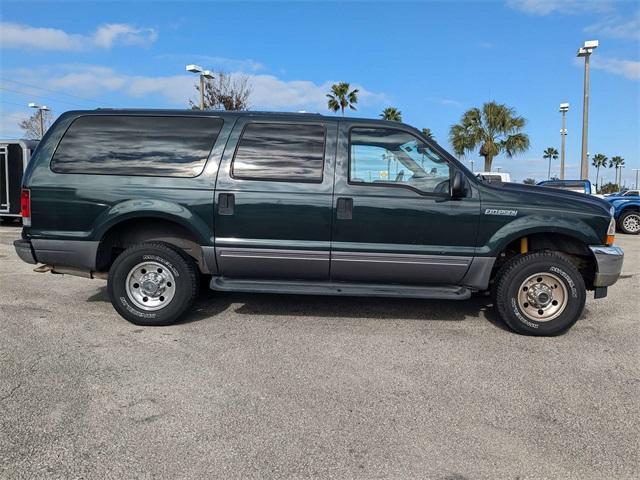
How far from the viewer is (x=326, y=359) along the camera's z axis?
4.23 meters

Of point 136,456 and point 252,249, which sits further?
point 252,249

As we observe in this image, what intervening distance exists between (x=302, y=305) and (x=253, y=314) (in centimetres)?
63

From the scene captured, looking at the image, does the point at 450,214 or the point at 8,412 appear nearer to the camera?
the point at 8,412

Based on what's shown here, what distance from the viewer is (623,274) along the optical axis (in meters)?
8.35

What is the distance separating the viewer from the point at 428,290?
4.92 m

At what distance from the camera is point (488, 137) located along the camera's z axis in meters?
32.3

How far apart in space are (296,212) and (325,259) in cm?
53

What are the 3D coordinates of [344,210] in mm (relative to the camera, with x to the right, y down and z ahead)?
(231, -278, 4797)

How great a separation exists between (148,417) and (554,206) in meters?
3.92

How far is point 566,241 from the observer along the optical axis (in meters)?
5.10

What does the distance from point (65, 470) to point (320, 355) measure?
2160 millimetres

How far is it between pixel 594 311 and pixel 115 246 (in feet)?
17.8

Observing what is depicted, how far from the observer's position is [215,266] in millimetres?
5027

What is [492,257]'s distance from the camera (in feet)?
15.9

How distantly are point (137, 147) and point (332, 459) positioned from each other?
356 cm

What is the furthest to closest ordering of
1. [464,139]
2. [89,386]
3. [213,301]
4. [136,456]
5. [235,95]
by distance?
1. [464,139]
2. [235,95]
3. [213,301]
4. [89,386]
5. [136,456]

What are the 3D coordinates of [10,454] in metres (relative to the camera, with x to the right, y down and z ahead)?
(-1.67, 1.16, 2.74)

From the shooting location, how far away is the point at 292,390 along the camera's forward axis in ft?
11.9

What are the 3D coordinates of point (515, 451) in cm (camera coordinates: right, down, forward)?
(112, 121, 292)

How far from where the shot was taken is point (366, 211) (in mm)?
4789

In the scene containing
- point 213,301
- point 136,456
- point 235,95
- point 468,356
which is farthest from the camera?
point 235,95

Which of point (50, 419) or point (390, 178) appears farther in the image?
point (390, 178)
